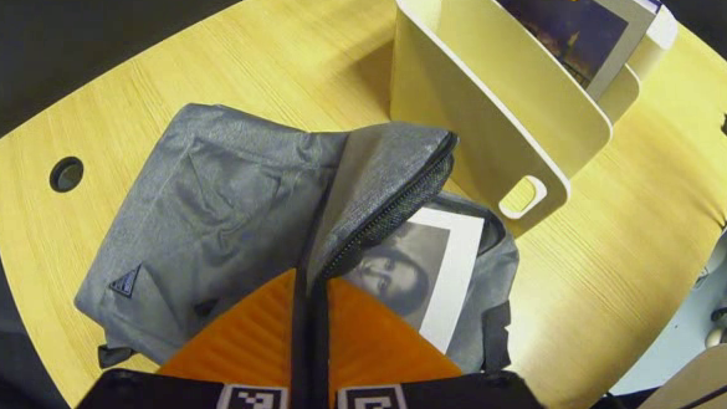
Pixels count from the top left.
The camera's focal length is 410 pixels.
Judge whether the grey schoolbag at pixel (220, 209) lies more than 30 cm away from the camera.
yes
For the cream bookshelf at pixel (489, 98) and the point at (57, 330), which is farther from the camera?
point at (57, 330)
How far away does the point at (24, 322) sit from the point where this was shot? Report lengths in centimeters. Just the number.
34.7
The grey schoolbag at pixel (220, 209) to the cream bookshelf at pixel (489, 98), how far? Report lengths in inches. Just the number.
11.1
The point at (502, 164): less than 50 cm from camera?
yes
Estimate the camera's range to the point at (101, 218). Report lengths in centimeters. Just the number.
40.1
